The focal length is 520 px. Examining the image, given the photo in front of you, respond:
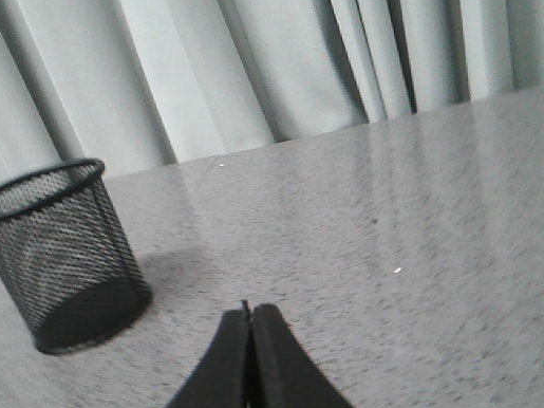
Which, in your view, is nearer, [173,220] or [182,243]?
[182,243]

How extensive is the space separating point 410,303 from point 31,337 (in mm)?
247

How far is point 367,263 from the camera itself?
0.320 metres

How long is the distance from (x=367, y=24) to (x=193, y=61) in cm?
19.8

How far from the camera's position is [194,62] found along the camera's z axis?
59.5 cm

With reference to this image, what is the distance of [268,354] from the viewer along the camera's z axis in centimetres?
8.9

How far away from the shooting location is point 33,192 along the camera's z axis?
13.80 inches

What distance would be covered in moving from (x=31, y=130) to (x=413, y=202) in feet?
1.685

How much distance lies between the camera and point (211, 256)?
0.386 metres

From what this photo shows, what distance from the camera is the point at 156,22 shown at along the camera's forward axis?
58.5cm

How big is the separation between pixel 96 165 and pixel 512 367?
259 mm

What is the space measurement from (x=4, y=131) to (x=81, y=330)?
0.451 meters

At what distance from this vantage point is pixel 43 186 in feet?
1.158

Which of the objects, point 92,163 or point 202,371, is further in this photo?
point 92,163

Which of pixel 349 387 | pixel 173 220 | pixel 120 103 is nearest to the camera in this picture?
pixel 349 387

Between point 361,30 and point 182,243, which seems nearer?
point 182,243

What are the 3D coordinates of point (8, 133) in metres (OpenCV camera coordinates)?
(-0.340, -0.091, 0.661)

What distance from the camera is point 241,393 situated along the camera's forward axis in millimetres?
78

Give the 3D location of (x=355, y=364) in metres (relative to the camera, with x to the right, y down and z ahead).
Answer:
(0.039, 0.074, 0.242)

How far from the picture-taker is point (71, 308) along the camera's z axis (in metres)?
0.306

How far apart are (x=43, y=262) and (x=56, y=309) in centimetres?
3.2

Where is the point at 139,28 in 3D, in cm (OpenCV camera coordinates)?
(-15.3, -20.3, 59.6)

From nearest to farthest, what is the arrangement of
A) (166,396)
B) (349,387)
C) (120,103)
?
(349,387), (166,396), (120,103)
